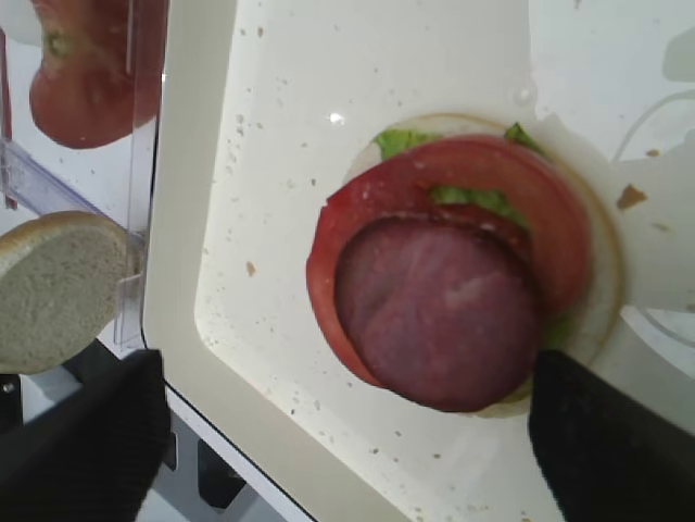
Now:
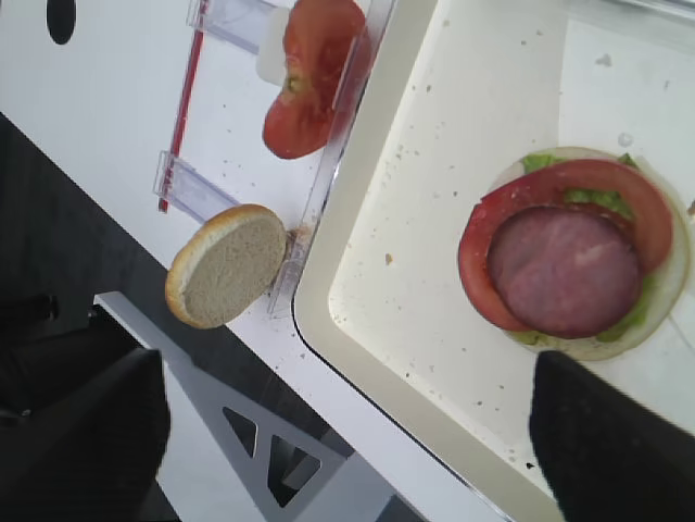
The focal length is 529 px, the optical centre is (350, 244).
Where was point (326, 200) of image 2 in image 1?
[151, 201]
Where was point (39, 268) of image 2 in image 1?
hidden
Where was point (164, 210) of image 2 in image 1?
[13, 208]
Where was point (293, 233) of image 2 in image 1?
[143, 234]
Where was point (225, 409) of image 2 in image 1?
hidden
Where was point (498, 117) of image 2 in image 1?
[351, 71]
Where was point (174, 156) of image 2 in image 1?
[6, 140]
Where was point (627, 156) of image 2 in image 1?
[517, 127]
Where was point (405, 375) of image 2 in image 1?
[290, 412]
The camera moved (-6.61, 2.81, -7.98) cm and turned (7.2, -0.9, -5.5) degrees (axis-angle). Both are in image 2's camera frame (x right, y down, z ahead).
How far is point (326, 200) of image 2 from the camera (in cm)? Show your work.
Same point in image 1: (151, 201)
Lens distortion: small
Corrected for the turn = (151, 201) rotated by (-7.2, 0.9, 5.5) degrees = (163, 249)
Parallax in x = 163 - 326 = -163 px
Pixels from centre = 163 - 350 = -187 px
Depth = (focal length · move right - pixels from centre · move ahead) / parallax = (529 · (-6.61) - (-187) · (-7.98)) / (-163) = (-3496.69 - 1492.26) / (-163) = -4988.95 / (-163) = 30.6 cm
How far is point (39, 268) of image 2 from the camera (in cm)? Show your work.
Same point in image 1: hidden, so can't triangulate
Estimated depth ≈ 218.2 cm
